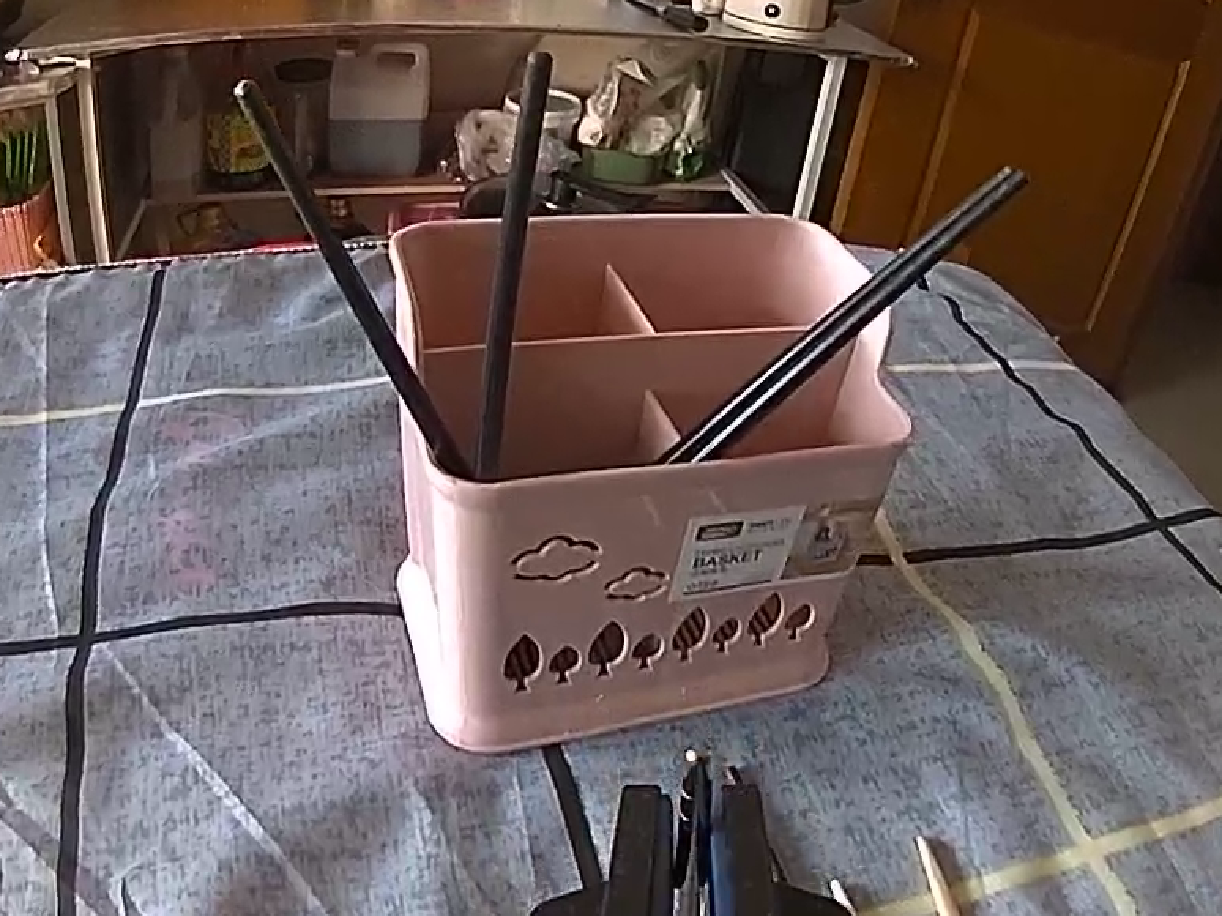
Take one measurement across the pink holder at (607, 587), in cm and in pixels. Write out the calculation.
Actual span ≈ 17.0 cm
Edges: (653, 216), (653, 719)
Span in the image = 719 - 216 = 503 px
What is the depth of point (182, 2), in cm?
103.3
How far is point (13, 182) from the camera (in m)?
0.943
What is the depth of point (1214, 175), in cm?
268.5
